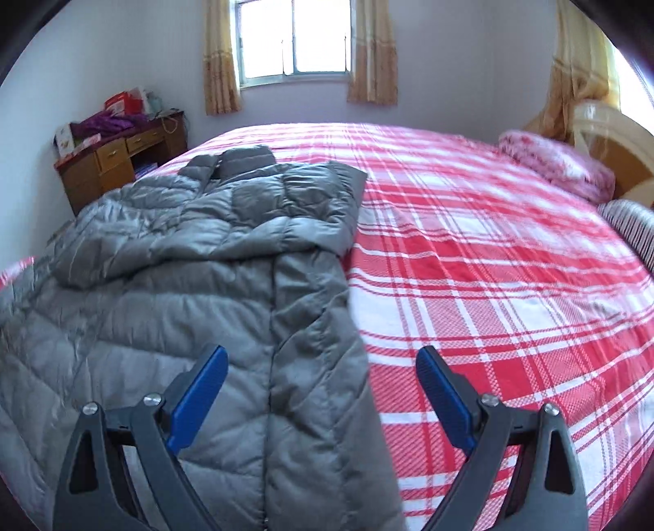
<question>Depth estimate for the red plaid bed at (x=491, y=265), please. Measure in m.</question>
<answer>0.232 metres</answer>
<question>Check whether the distance from the camera to the grey quilted jacket at (x=205, y=286) exceeds 0.4 metres. Write 1 for yes and 0 for no.</question>
<answer>0</answer>
<question>In the actual world, the grey quilted jacket at (x=205, y=286) is how far from the red plaid bed at (x=491, y=265) in m?</question>
<answer>0.285 metres</answer>
